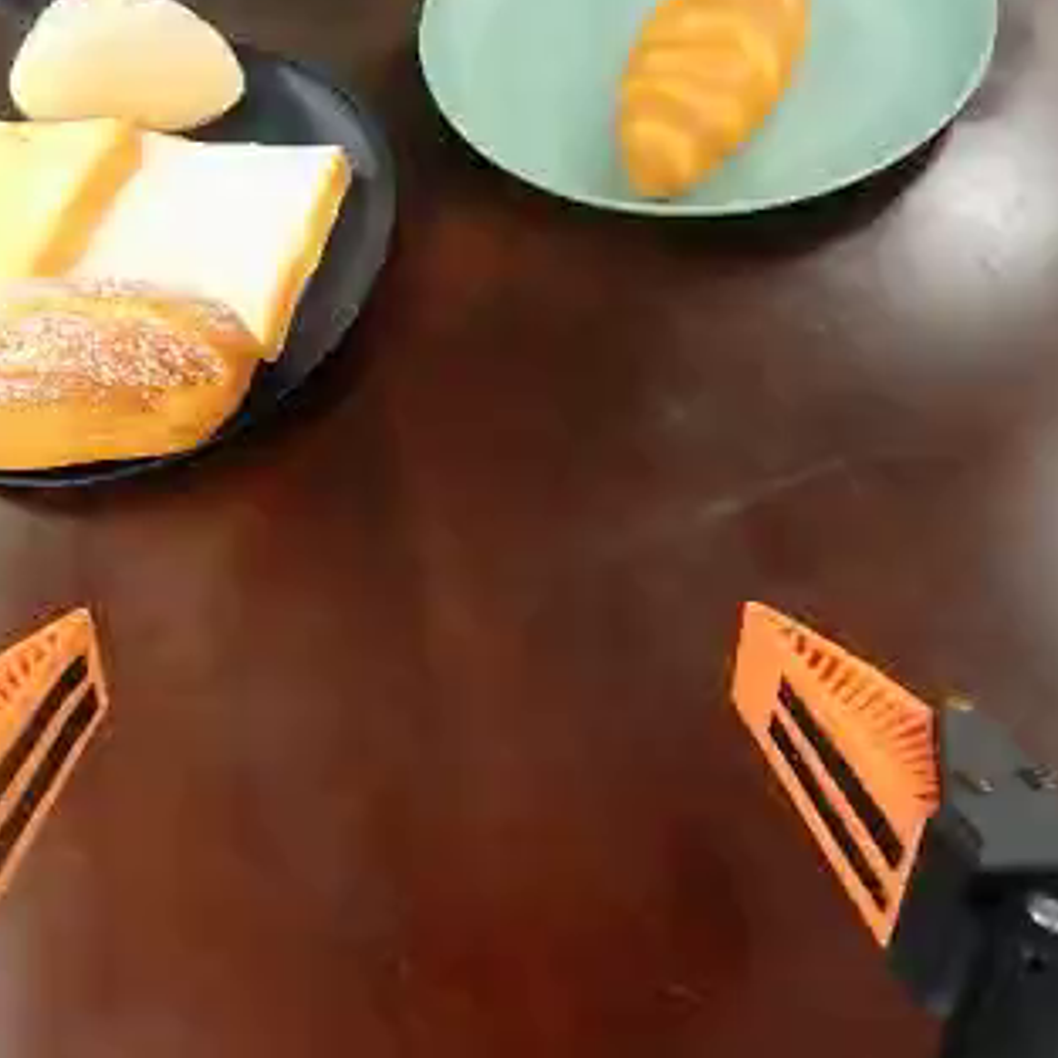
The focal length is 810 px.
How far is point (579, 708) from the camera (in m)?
0.263
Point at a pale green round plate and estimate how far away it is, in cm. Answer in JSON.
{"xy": [512, 62], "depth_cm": 39.1}
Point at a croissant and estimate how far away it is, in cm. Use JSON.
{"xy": [718, 69], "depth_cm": 32.5}
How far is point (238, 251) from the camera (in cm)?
34.4
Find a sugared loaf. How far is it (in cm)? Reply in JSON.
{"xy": [86, 376], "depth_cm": 27.1}
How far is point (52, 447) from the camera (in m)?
0.295
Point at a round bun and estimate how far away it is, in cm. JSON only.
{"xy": [130, 55], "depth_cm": 37.4}
